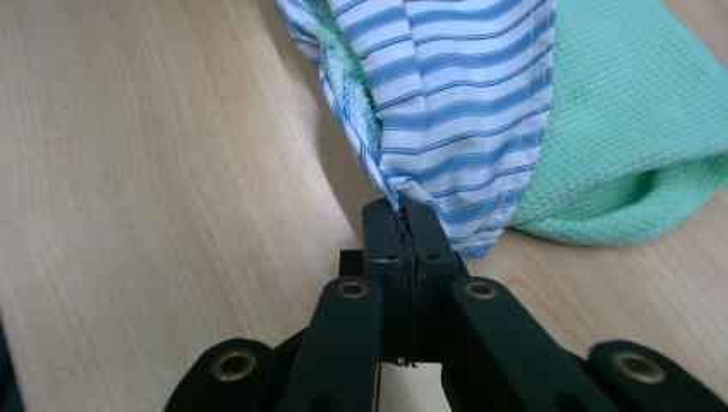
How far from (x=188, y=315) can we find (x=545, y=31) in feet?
0.412

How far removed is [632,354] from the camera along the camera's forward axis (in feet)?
0.182

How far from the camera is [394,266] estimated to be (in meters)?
0.076

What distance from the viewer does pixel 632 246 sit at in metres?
0.131

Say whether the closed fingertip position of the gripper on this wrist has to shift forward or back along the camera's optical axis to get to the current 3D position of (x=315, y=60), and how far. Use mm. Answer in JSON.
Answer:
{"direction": "forward", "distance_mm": 18}

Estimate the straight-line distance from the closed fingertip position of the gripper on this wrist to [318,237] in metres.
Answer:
0.023

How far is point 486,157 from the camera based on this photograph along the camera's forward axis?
94 millimetres

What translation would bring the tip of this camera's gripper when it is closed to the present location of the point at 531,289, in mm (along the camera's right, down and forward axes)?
(46, 21, 9)

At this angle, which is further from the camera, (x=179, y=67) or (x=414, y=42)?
(x=179, y=67)

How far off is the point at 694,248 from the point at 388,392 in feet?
0.403

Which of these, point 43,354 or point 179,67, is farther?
point 179,67

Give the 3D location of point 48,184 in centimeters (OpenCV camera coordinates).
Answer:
(-9.3, -0.6, 10.9)

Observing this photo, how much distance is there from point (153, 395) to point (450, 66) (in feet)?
0.379

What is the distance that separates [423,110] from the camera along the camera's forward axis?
9.1 centimetres

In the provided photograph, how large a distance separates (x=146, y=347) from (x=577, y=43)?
0.554 feet

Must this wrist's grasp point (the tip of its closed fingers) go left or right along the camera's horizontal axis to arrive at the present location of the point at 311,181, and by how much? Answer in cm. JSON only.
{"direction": "left", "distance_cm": 2.6}

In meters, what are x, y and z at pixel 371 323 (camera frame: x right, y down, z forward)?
(0.001, 0.019, 0.061)

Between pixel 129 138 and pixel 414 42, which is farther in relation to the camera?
pixel 129 138

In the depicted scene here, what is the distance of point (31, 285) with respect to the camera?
0.101 m

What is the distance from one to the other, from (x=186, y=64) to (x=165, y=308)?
0.264 feet

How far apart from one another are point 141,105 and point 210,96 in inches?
0.85

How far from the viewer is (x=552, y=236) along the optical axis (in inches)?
4.86

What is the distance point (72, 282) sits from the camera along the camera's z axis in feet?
0.337

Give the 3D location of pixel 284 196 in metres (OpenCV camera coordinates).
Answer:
(-0.025, -0.003, 0.119)

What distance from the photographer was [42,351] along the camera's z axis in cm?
9.7
